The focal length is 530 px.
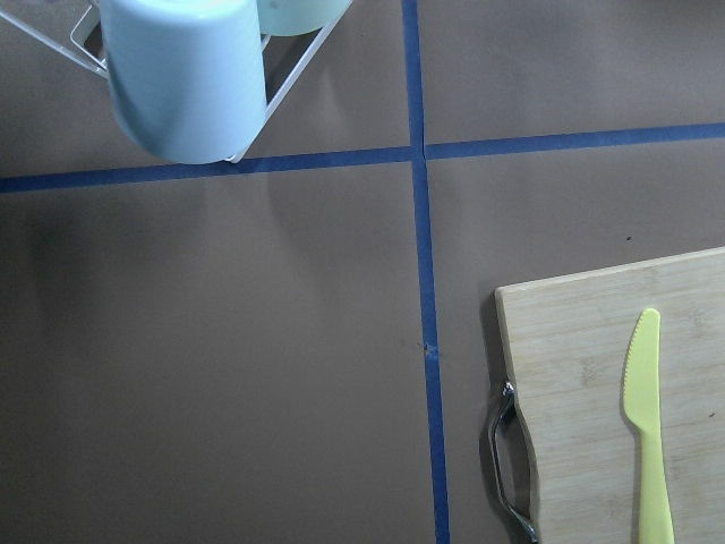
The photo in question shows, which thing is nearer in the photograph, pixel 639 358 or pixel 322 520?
pixel 639 358

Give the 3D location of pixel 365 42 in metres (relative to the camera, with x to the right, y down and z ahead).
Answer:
(0.001, -0.152, 0.345)

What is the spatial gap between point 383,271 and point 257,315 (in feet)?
0.296

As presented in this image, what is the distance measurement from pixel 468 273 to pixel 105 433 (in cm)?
27.2

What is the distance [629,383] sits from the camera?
1.123 feet

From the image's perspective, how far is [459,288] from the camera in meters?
0.354

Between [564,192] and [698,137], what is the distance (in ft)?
0.308

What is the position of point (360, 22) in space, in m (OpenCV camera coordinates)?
(-0.001, -0.165, 0.344)

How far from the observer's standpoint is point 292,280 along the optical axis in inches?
13.99

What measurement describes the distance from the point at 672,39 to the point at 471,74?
132 millimetres

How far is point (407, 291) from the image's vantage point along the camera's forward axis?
1.163 feet

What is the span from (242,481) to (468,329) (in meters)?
0.187

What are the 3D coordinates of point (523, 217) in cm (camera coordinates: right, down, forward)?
(10.7, -3.9, 35.0)

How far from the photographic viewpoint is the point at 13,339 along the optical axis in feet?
1.181

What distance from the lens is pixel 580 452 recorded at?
347 mm

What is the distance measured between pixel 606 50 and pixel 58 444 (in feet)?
1.492

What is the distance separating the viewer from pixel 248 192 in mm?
352

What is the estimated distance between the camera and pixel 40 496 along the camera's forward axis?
36.6 centimetres

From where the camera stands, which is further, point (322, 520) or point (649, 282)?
point (322, 520)

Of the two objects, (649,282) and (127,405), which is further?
(127,405)

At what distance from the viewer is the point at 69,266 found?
357mm
